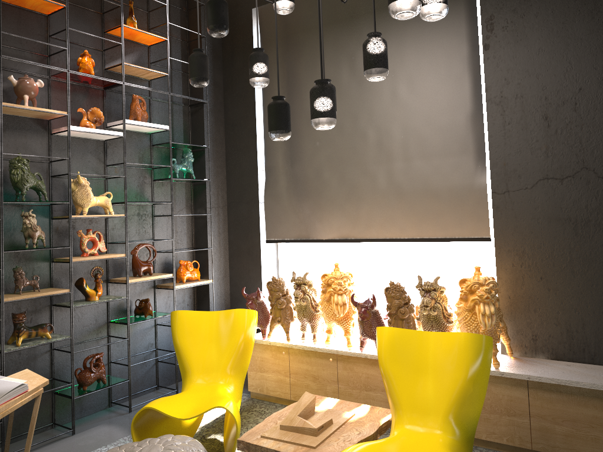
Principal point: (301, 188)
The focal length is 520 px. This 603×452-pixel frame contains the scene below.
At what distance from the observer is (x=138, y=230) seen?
4769 mm

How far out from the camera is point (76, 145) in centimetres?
432

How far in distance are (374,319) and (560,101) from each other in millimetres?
1965

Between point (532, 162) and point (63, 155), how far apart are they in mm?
3574

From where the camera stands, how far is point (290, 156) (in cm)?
502

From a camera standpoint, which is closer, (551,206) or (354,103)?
(551,206)

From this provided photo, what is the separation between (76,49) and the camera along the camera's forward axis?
4371 mm

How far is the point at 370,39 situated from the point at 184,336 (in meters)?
2.48

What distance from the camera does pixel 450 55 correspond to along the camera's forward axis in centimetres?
415

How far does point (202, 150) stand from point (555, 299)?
345cm

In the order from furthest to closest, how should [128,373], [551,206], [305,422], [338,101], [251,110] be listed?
[251,110], [338,101], [128,373], [551,206], [305,422]

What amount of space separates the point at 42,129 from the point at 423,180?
3.06 m

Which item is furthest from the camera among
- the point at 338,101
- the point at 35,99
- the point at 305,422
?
the point at 338,101

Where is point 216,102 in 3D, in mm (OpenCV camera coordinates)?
(-891, -903, 5456)

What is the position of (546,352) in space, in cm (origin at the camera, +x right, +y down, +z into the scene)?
(164, 110, 350)

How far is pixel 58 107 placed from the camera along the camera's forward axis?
4.21 m

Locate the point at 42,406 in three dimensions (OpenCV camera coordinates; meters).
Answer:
(-1.96, 1.65, 3.95)

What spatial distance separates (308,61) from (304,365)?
2.72 meters

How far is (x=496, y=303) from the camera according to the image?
3.30 metres

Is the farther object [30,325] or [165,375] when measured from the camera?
[165,375]

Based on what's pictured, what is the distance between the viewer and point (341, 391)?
3.94m

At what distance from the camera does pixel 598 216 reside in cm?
334
